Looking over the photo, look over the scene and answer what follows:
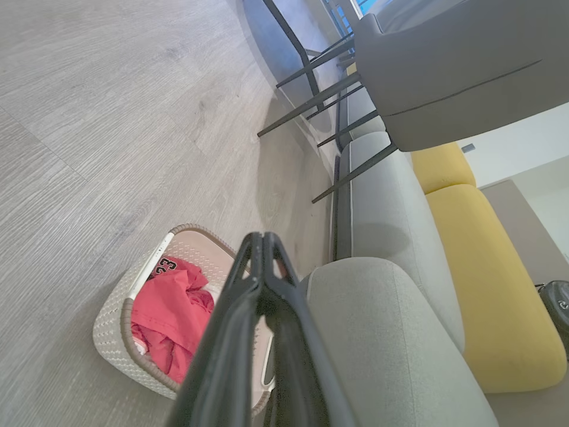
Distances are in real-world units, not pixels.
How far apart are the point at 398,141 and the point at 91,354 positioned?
107.0 centimetres

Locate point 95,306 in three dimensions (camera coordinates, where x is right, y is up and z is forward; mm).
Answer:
(-302, -150, 444)

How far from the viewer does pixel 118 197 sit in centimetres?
54.2

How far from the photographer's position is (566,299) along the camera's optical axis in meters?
1.41

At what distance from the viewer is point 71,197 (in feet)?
1.54

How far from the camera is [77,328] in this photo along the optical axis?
414 mm

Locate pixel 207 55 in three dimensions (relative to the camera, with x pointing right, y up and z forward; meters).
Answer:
(-0.274, 0.561, 0.977)

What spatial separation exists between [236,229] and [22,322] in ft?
1.61

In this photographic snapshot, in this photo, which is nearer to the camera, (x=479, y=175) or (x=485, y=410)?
(x=485, y=410)

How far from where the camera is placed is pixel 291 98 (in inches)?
58.30

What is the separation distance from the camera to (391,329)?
23.68 inches

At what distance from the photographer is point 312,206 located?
1241mm

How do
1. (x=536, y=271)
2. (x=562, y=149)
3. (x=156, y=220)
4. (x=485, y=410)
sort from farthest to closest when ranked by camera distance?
(x=562, y=149)
(x=536, y=271)
(x=485, y=410)
(x=156, y=220)

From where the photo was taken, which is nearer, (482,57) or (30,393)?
(30,393)

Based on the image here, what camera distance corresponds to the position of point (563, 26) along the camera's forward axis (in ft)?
2.14

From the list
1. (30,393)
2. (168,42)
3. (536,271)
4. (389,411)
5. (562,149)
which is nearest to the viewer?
(30,393)

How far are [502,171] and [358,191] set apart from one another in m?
1.46

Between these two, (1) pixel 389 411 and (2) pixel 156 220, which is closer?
(1) pixel 389 411

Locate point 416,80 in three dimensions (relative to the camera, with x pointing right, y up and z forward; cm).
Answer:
(39.8, 40.2, 86.5)

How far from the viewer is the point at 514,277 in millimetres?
1444

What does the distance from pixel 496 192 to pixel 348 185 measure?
138.3 cm

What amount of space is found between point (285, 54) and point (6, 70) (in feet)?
5.02

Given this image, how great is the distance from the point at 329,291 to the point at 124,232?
0.48 meters
